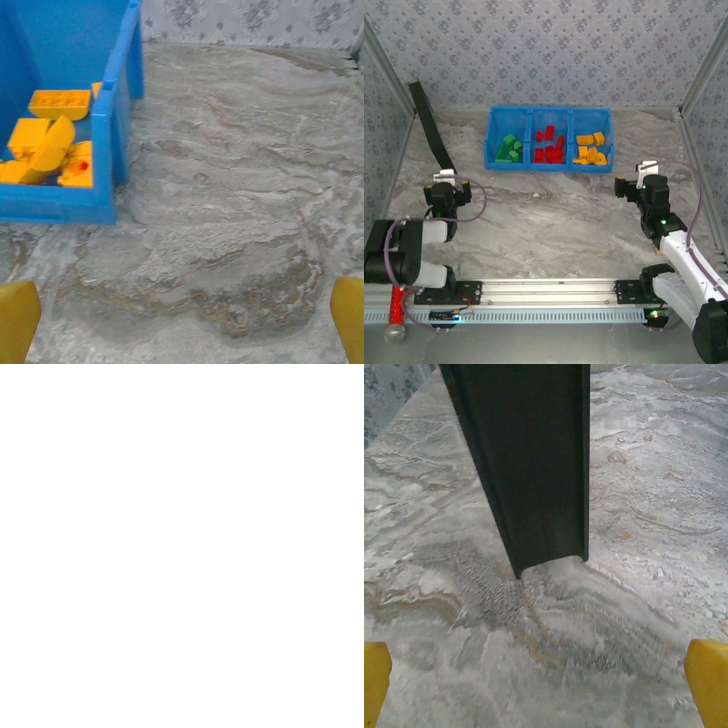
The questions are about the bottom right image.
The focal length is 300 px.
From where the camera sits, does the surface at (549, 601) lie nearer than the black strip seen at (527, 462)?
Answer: no
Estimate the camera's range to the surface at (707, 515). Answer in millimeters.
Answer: around 185mm
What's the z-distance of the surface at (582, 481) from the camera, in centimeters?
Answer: around 13cm
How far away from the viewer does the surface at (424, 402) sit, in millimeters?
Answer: around 324mm
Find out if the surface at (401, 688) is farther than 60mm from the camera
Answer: yes
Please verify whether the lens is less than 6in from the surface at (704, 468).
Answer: no
